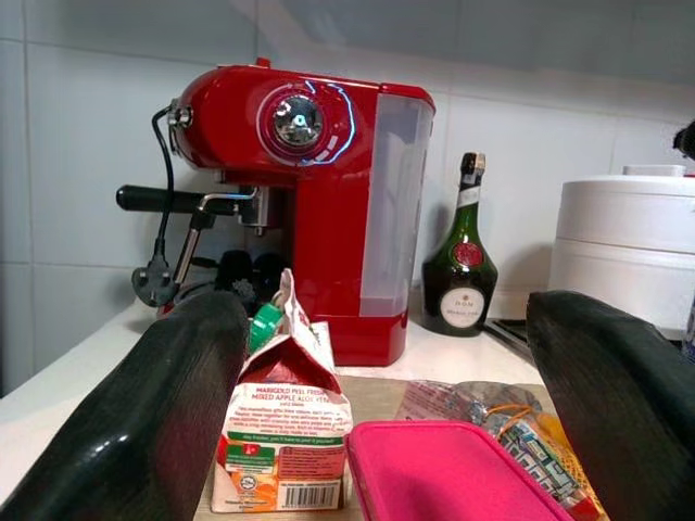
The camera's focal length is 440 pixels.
The camera sees the green bottle seen at (460, 266) at a depth of 0.571 metres.
The red coffee machine seen at (292, 206) lies at roughly 0.436 metres from the camera.
The juice carton seen at (283, 430) lies at roughly 0.211 metres from the camera.
The camera sees the point at (247, 77) at a depth of 0.392 metres.
The point at (46, 415) lies at roughly 0.299 metres from the camera.
The green bottle seen at (460, 266) and the red coffee machine seen at (292, 206) sit about 0.248 metres from each other.
